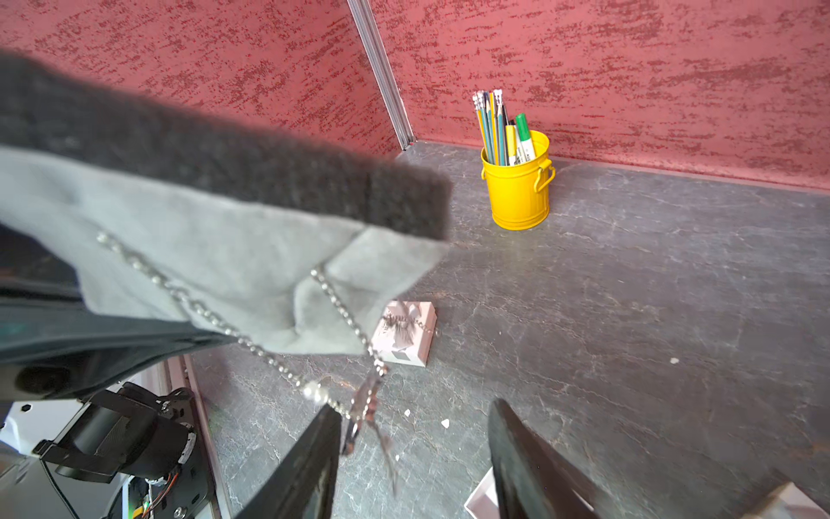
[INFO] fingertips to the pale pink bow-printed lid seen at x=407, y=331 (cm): 29
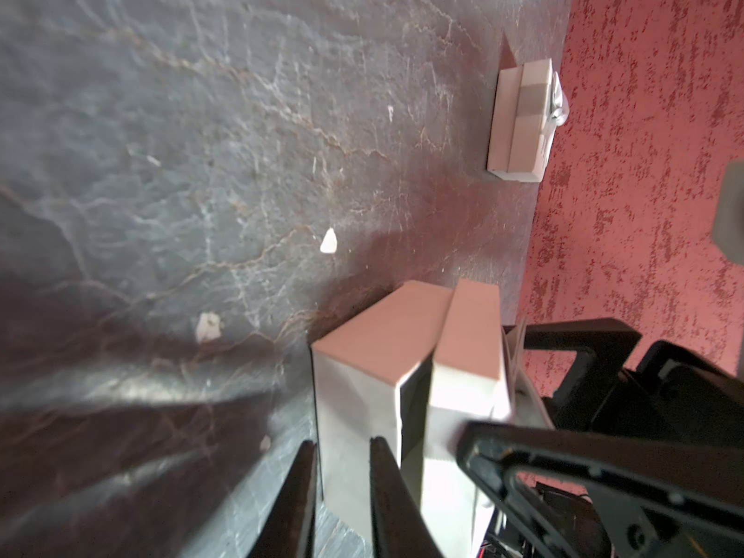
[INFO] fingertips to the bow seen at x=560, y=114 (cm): 29
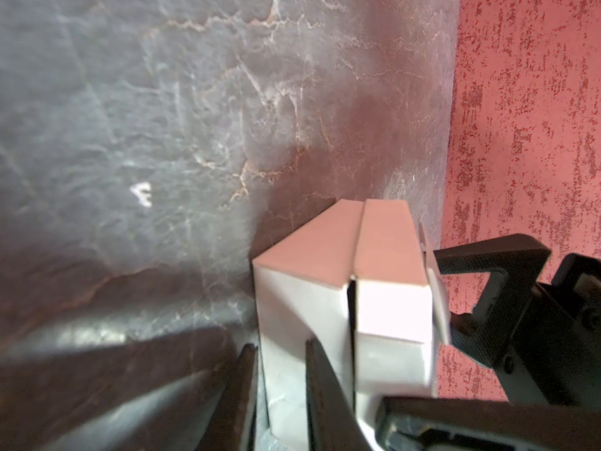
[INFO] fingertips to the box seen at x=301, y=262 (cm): 3
